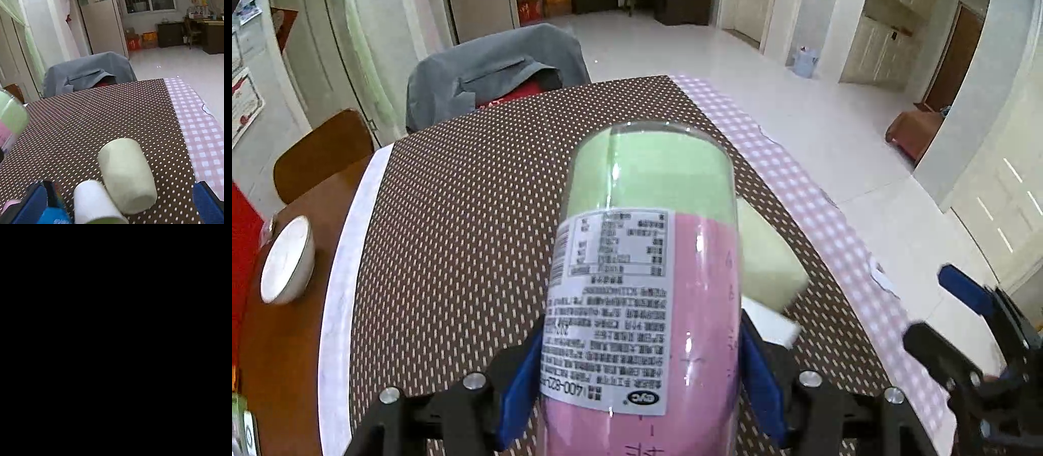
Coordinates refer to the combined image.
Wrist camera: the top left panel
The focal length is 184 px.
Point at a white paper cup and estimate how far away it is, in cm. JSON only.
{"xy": [97, 214], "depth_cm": 20.7}
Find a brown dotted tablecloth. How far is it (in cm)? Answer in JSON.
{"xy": [104, 116], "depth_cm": 52.2}
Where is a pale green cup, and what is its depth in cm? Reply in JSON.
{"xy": [128, 175], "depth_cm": 25.0}
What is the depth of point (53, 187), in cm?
27.6
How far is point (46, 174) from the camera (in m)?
0.374
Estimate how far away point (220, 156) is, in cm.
31.6
